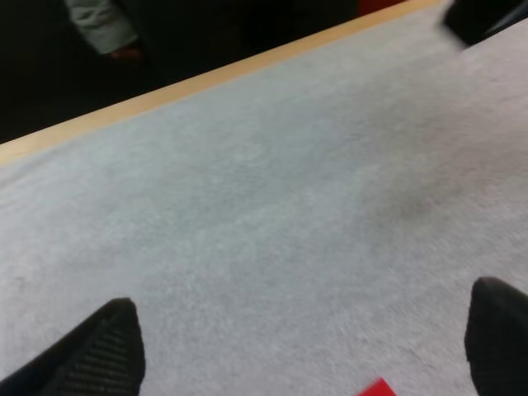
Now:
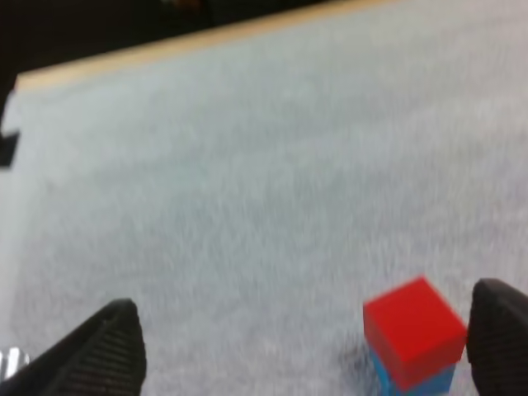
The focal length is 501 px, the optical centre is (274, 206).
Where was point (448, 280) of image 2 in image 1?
[408, 368]
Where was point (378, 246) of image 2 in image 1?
[341, 336]
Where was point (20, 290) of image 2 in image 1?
out of view
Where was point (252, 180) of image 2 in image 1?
[217, 271]
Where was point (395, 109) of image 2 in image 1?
[345, 180]
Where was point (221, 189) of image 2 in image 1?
[188, 284]
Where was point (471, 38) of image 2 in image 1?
[410, 93]
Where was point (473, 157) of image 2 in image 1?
[420, 229]
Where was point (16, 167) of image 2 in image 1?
out of view
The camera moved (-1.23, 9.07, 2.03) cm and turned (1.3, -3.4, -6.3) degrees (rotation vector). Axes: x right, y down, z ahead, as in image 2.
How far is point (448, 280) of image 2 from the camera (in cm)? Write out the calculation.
In image 1: (408, 368)
Lens distortion: small
With the camera's turn undone = (408, 368) rotated by (-1.3, 3.4, 6.3) degrees = (422, 399)
Disparity in y = 399 − 280 = 119 px
Pixels from centre = 399 − 206 = 193 px
Depth = (focal length × move down − pixels from centre × move ahead) / disparity = (501 × 9.07 − 193 × 2.03) / 119 = (4544.07 − 391.79) / 119 = 4152.28 / 119 = 34.9 cm
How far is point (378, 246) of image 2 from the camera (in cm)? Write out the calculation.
In image 1: (341, 336)
Lens distortion: small
With the camera's turn undone = (341, 336) rotated by (-1.3, 3.4, 6.3) degrees = (356, 358)
Disparity in y = 358 − 246 = 112 px
Pixels from centre = 358 − 206 = 152 px
Depth = (focal length × move down − pixels from centre × move ahead) / disparity = (501 × 9.07 − 152 × 2.03) / 112 = (4544.07 − 308.56) / 112 = 4235.51 / 112 = 37.8 cm
